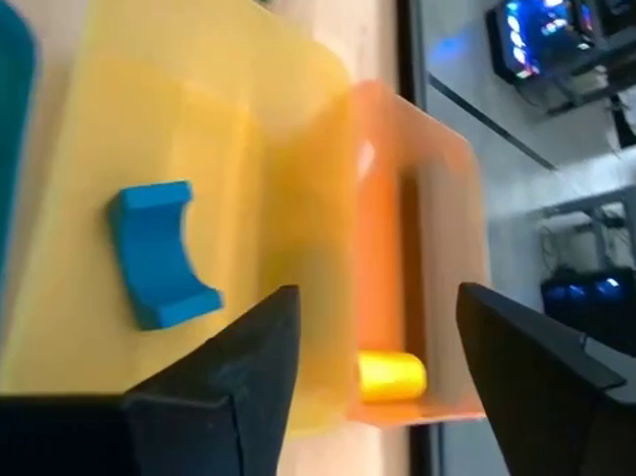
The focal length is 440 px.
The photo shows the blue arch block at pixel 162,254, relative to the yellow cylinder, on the left.
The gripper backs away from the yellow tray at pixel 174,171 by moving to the right.
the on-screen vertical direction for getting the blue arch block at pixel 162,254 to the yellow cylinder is down
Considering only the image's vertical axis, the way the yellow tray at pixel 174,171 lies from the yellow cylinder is up.
